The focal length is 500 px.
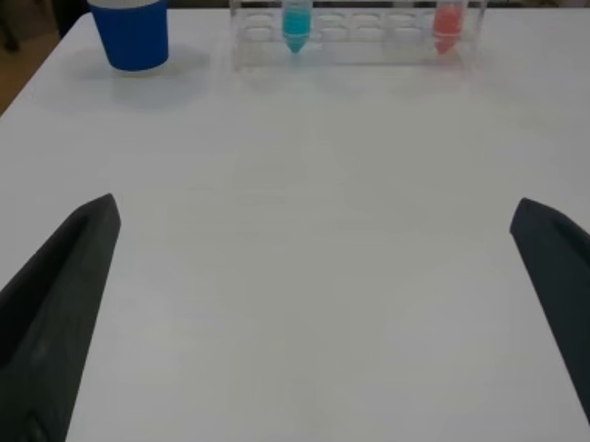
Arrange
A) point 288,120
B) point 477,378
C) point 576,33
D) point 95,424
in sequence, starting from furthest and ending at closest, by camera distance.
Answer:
point 576,33 > point 288,120 > point 477,378 > point 95,424

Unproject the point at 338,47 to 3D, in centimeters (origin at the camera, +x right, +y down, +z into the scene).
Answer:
(4.6, -18.4, 53.9)

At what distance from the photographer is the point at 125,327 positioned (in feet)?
0.890

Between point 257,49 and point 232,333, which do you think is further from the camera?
point 257,49

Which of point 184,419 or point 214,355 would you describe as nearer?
point 184,419

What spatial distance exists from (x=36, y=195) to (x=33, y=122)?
0.107 meters

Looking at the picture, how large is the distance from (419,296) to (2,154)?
0.333m

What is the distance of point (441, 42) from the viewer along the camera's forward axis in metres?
0.502

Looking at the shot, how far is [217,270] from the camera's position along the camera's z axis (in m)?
0.304

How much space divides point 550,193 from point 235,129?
24.5 centimetres

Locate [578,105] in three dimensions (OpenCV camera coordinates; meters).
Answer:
(0.255, -0.104, 0.462)

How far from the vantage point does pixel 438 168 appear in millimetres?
387

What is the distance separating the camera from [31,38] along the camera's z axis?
7.666 feet

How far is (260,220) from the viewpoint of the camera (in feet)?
1.112

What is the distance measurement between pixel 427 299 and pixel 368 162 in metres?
0.135

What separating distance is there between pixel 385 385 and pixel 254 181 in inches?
7.08

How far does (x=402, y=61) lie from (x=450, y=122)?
12.0 cm

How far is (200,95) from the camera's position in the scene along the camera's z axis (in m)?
0.464

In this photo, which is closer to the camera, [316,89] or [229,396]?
[229,396]

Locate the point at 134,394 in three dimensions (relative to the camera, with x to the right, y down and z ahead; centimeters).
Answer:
(-7.9, 8.5, 24.2)

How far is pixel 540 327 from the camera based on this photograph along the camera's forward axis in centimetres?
27.7

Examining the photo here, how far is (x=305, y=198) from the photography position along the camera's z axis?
1.168 feet

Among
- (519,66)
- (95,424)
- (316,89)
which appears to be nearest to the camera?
(95,424)
